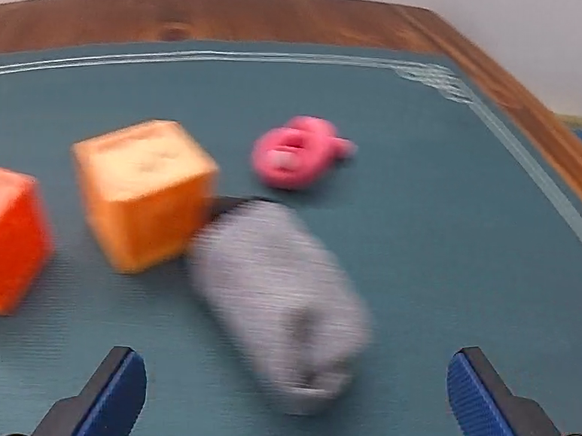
Splitting the photo down the middle, which half would be wrong to throw away if the orange cube at <147, 178> is needed, left or right? Answer in JSON.
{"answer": "left"}
Should a centred tool travel away from or towards the left side of the frame to grab the orange cube at <147, 178>? Answer in JSON.
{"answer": "towards"}
